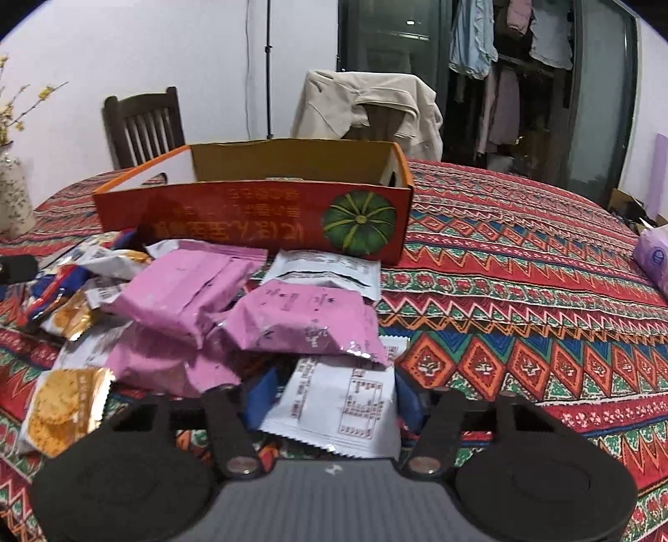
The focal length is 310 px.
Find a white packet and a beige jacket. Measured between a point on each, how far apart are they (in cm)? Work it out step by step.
White packet: pixel (314, 268), depth ≈ 23.4 cm
Beige jacket: pixel (337, 106), depth ≈ 97.8 cm
Difference across the image ≈ 68.8 cm
Depth difference = 97.8 - 23.4 = 74.4 cm
Distance = √(difference across the image² + depth difference²) = √(68.8² + 74.4²) = 101.3 cm
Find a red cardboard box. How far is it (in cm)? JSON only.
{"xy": [342, 196], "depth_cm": 22.7}
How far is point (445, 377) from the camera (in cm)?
16.9
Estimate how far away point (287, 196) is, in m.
0.231
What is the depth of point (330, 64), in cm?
145.0
